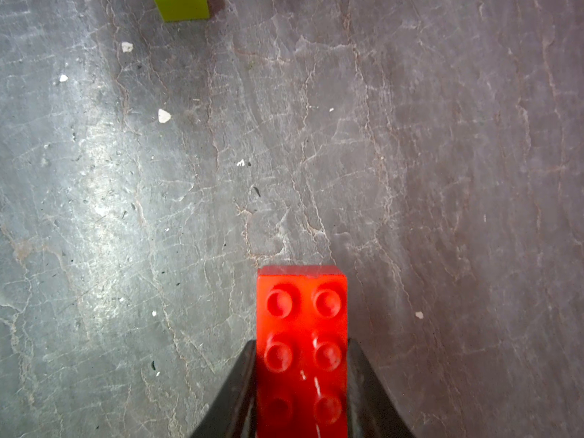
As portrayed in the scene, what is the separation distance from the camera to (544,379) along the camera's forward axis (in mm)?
224

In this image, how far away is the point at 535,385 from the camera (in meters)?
0.223

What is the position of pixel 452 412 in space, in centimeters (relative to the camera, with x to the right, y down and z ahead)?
(13.6, 15.2, 20.9)

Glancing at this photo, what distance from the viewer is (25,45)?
15.6 centimetres

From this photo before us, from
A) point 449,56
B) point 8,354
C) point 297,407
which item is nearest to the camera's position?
point 297,407

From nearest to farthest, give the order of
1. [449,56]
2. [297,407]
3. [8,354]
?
[297,407] → [8,354] → [449,56]

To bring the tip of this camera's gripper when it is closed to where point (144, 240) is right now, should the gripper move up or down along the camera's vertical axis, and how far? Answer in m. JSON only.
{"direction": "up", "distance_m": 0.035}

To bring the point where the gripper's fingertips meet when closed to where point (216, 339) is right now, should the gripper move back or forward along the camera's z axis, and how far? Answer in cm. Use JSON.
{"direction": "forward", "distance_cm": 8.1}

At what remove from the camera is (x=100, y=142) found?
0.164m

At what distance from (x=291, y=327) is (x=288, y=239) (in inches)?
4.01

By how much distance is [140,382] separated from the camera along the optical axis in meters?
0.169

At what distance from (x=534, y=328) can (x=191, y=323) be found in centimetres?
29.6

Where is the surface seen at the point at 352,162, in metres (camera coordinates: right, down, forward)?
(0.048, -0.042, 0.193)

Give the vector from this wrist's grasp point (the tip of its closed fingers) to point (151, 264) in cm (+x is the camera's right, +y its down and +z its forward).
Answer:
(-9.8, -2.0, 7.4)

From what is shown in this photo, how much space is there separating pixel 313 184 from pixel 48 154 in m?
0.175

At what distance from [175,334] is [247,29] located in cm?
21.0

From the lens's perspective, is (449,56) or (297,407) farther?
(449,56)

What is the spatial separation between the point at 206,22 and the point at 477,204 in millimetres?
256

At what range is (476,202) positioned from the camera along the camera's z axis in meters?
0.212

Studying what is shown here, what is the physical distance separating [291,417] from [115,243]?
151mm

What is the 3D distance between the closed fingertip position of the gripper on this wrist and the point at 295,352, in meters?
0.013

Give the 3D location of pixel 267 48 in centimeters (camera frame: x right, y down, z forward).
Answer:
(-1.8, -11.8, 18.1)

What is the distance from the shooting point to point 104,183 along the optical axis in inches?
6.47

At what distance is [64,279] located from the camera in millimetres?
161

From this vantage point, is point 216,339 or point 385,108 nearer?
point 216,339

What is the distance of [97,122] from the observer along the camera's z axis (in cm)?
16.3

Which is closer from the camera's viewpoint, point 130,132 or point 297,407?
point 297,407
